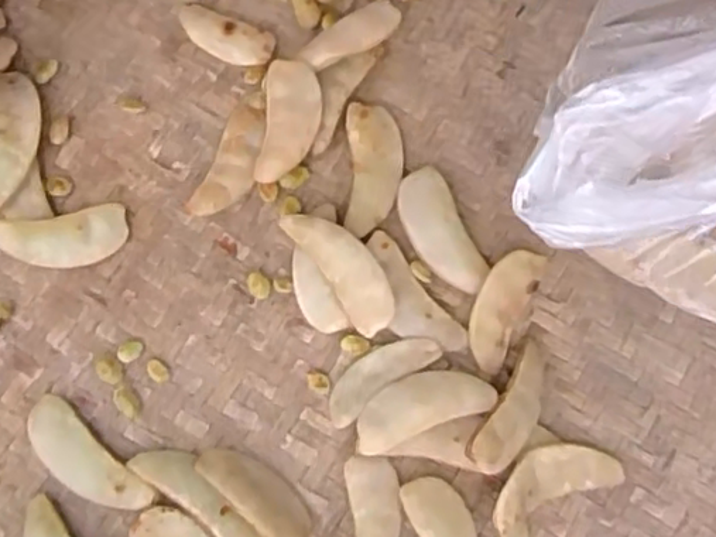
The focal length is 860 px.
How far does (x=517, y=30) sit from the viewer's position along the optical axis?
450 millimetres

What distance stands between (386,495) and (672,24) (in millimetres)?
255

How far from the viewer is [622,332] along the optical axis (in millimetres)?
422

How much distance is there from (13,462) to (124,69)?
20.3 centimetres

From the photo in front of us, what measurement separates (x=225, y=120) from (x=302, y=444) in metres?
0.168

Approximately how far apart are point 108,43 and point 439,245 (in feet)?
0.671

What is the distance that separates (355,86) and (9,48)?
0.181 m

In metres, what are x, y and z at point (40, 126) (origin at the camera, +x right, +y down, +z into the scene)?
(-0.159, -0.071, 0.433)

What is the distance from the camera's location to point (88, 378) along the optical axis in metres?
0.419

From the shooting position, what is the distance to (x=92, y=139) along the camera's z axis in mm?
441

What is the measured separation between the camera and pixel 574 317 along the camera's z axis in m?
0.423

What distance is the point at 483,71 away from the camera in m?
0.445

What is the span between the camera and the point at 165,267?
0.427m

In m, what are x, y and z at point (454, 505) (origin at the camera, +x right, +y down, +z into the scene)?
(0.045, 0.111, 0.403)

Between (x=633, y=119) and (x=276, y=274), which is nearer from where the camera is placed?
(x=633, y=119)

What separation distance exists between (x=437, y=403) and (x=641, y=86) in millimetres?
250

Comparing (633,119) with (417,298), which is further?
(417,298)

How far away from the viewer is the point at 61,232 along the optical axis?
41.5 centimetres

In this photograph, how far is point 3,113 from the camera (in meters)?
0.429

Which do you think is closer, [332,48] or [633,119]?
[633,119]

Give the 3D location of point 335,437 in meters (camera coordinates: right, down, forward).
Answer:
(-0.011, 0.082, 0.417)
